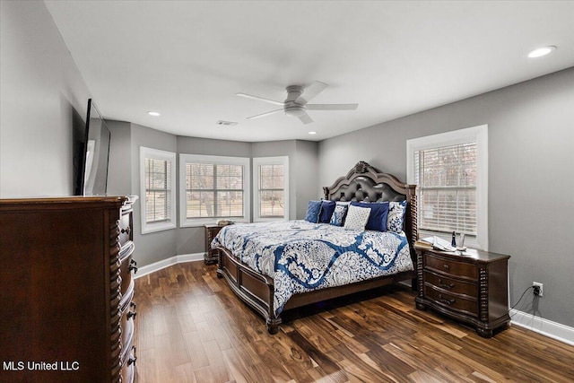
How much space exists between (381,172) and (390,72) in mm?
2172

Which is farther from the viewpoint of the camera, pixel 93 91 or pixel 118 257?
pixel 93 91

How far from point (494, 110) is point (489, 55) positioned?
1073mm

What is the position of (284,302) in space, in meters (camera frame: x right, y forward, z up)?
(-0.02, 2.76, -1.11)

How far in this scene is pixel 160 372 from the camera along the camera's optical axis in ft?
7.07

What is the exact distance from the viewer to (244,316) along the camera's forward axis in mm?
3117

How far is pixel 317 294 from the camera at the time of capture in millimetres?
3090

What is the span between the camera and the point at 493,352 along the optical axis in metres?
2.39

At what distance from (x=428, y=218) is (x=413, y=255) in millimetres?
564

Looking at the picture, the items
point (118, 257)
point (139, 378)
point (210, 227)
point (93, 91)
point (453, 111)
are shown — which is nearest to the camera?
point (118, 257)

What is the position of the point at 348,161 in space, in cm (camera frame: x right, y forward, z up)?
(118, 528, 59)

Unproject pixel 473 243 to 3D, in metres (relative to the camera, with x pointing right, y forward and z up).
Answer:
(2.27, 3.35, -0.63)

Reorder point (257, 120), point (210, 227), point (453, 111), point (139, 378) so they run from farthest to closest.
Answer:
point (210, 227) > point (257, 120) > point (453, 111) > point (139, 378)

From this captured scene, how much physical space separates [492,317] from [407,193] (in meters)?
1.77

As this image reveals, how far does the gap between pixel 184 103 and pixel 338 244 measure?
8.46 ft

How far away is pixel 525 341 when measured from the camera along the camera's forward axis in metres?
2.58

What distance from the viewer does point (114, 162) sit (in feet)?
14.3

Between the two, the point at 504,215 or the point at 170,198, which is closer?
the point at 504,215

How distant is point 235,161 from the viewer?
5.98 meters

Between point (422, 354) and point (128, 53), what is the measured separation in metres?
3.50

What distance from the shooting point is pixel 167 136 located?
17.1 ft

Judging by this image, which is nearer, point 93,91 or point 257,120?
point 93,91

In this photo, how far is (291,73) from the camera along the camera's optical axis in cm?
257
